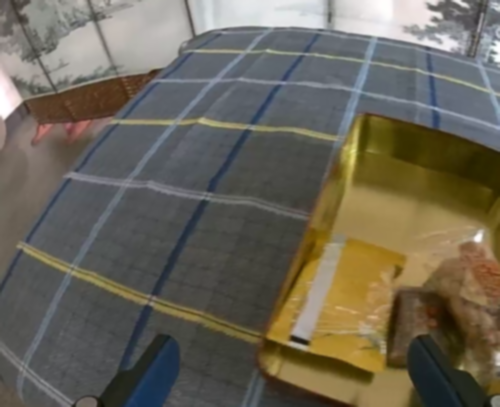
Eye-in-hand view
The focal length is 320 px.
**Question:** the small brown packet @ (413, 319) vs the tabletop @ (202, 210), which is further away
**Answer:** The tabletop

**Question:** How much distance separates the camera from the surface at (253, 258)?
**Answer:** 9.6 inches

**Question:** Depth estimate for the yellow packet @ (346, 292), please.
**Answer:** 7.5 inches

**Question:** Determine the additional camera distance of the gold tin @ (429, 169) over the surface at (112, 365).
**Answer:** 2.7 inches

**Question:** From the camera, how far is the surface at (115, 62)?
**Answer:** 51.6 inches

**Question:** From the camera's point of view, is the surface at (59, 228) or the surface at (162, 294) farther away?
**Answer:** The surface at (59, 228)

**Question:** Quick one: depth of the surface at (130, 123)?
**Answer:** 16.4 inches

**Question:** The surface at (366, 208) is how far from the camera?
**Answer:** 10.2 inches

